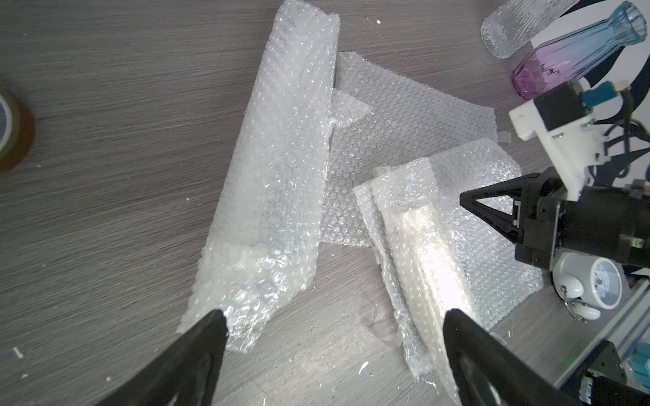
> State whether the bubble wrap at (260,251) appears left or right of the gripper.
left
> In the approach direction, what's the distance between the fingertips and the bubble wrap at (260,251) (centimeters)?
6.8 centimeters
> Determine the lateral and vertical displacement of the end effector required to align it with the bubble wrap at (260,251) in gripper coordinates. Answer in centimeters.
5.1 centimeters to the left and 2.0 centimeters down
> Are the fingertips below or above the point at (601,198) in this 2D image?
below
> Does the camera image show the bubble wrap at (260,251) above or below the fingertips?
above
